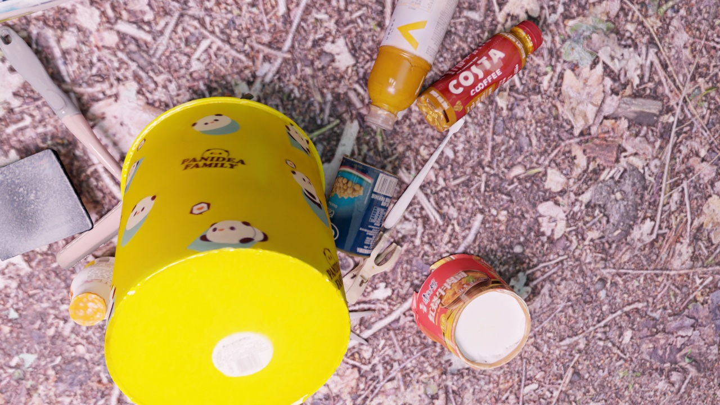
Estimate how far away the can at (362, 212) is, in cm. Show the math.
Endpoints: (371, 165), (339, 250)
Actual size ≈ 11.3 cm
Apparent size = √((371 - 339)² + (250 - 165)²) = 91 px
Focal length ≈ 520 px
Distance = focal length · actual size / apparent size = 520 · 11.3 / 91 = 64.6 cm
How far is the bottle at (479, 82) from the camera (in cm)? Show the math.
Endpoints: (424, 119), (538, 27)
Actual size ≈ 18.6 cm
Apparent size = √((538 - 424)² + (119 - 27)²) = 146 px
Distance = focal length · actual size / apparent size = 520 · 18.6 / 146 = 66.2 cm
